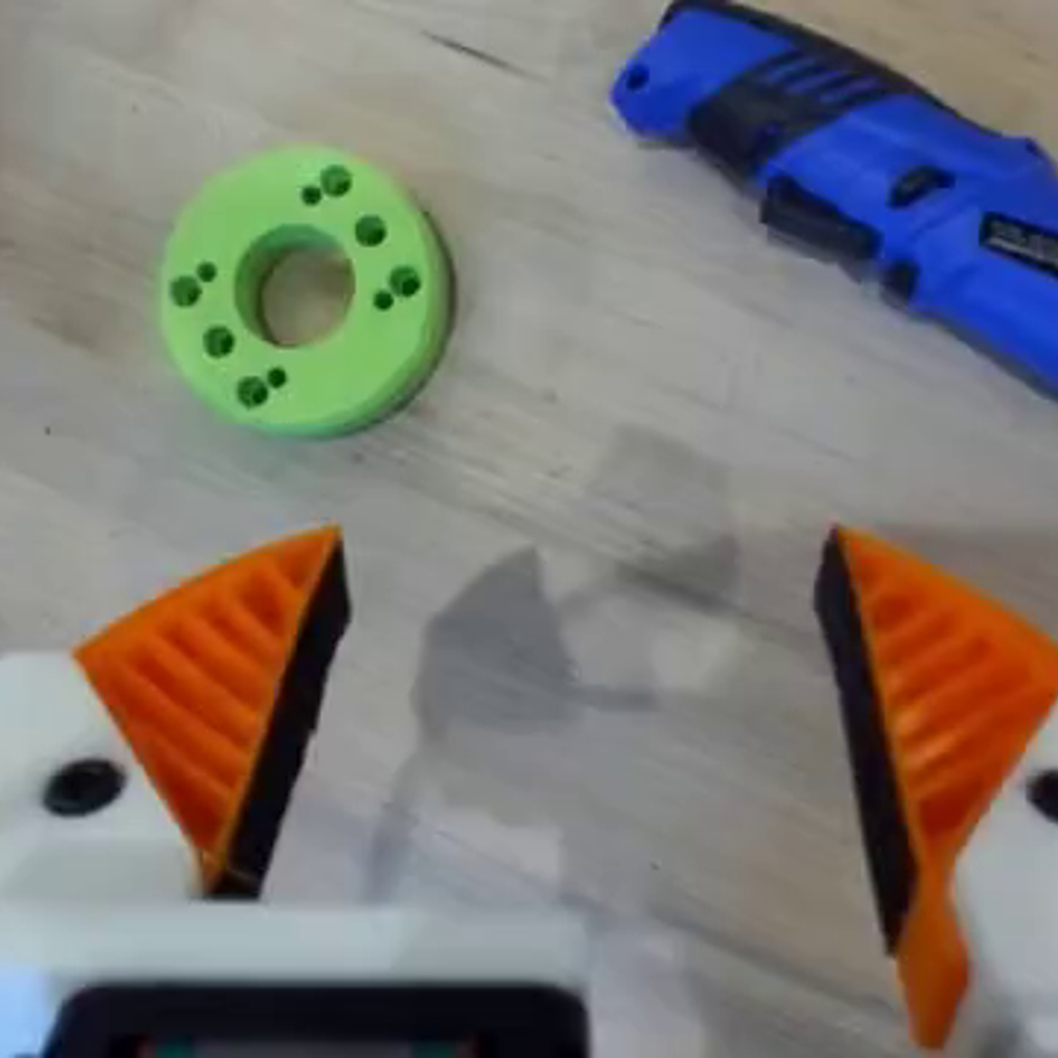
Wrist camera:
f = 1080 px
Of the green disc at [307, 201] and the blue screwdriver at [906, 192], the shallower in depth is the blue screwdriver.
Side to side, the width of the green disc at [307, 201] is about 3.6 inches.
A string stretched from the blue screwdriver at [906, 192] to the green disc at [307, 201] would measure 6.9 inches.
